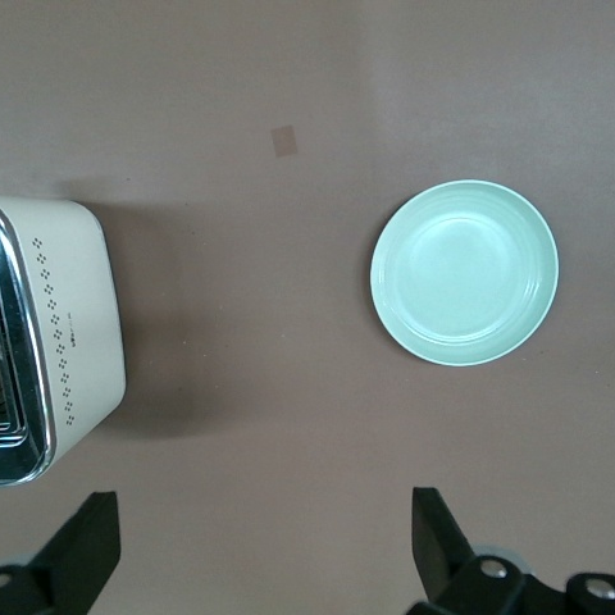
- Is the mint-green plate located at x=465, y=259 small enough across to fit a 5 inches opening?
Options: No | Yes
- No
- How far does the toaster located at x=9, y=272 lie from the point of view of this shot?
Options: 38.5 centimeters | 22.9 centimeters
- 38.5 centimeters
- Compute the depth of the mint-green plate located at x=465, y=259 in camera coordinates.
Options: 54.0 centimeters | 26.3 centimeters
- 54.0 centimeters
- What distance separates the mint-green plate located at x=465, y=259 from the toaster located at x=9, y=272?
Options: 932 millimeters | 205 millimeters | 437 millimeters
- 437 millimeters
